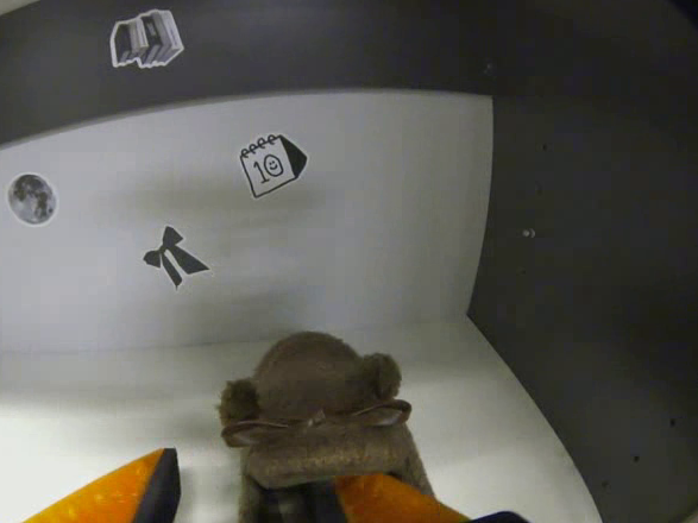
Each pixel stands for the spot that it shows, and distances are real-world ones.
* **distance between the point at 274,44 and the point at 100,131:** 13 centimetres.
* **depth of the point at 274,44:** 20 centimetres.
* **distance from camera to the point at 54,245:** 21 centimetres.
